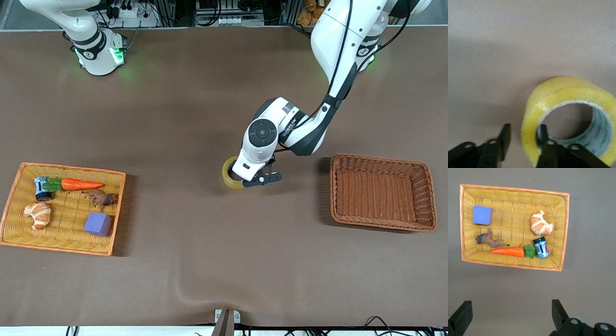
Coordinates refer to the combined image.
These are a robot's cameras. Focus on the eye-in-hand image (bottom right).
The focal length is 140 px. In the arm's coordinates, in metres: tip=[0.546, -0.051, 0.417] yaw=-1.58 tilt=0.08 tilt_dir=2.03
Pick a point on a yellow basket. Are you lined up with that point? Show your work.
Yellow basket: pixel (513, 194)
Going straight down, the gripper lands at: (524, 253)
Gap right in the picture: about -0.037 m
Gap up in the picture: about 0.220 m
Picture right, in the arm's axes = (cos(yaw), sin(yaw)) = (cos(-1.58), sin(-1.58)) = (-0.009, -1.000)
Picture up, in the arm's axes = (-sin(yaw), cos(yaw)) = (1.000, -0.009)
Move = gap right * picture right + gap up * picture up = -0.037 * (-0.009, -1.000) + 0.220 * (1.000, -0.009) = (0.220, 0.035) m
New position = tip + move = (0.546, -0.051) + (0.220, 0.035) = (0.766, -0.016) m
Length of the move = sqrt(0.220^2 + 0.035^2) = 0.223 m
Lined up (within 0.02 m)? 0.223 >= 0.02, so no
